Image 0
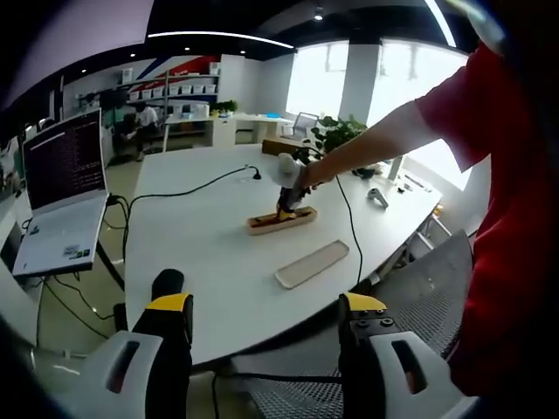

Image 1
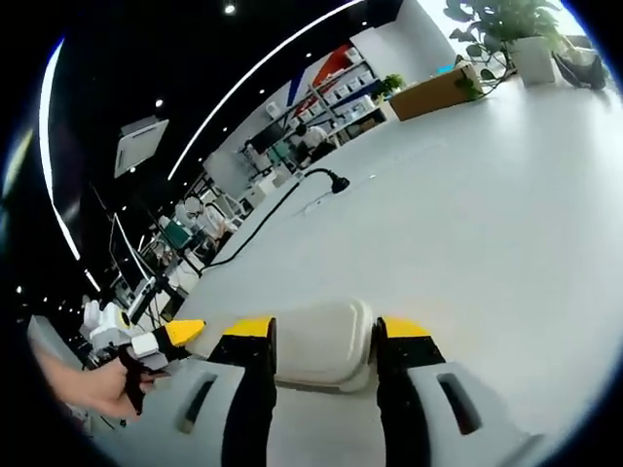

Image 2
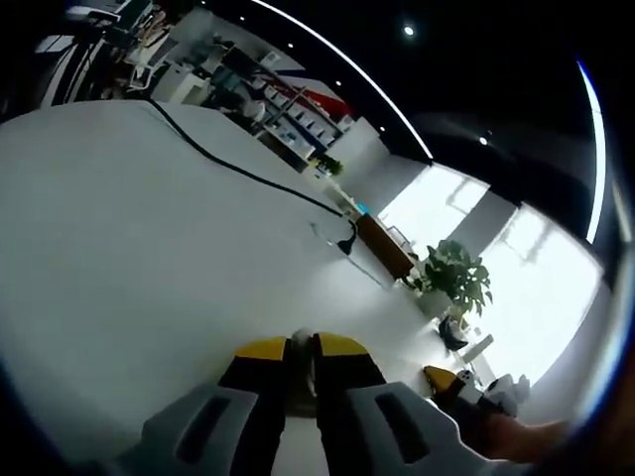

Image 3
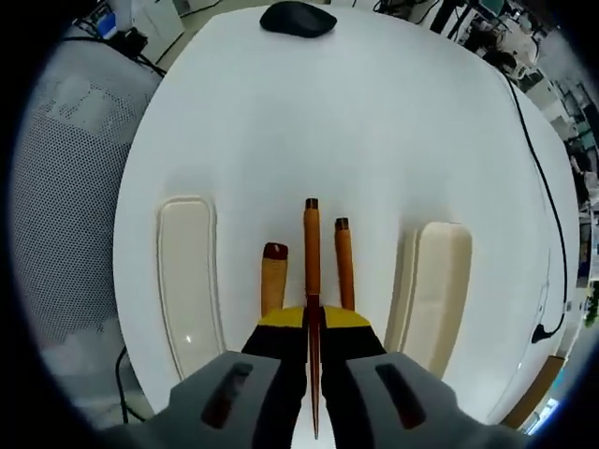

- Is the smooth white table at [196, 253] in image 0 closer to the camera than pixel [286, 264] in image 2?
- No
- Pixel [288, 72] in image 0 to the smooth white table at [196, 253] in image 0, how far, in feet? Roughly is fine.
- 17 ft
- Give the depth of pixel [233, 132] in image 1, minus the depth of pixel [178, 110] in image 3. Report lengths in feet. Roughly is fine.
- 16 ft
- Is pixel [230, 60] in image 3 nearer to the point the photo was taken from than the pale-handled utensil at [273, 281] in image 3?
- No
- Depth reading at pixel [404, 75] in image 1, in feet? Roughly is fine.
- 12 ft
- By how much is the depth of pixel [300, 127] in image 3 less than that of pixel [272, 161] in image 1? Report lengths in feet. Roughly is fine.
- 13 ft
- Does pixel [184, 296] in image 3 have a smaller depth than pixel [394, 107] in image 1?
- Yes
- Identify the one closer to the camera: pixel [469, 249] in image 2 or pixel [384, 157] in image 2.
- Pixel [469, 249] in image 2
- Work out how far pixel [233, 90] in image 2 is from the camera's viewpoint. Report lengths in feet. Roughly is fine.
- 10 ft
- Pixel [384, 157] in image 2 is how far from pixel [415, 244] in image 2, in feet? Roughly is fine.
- 11 ft
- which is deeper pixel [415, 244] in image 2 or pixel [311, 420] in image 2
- Pixel [415, 244] in image 2
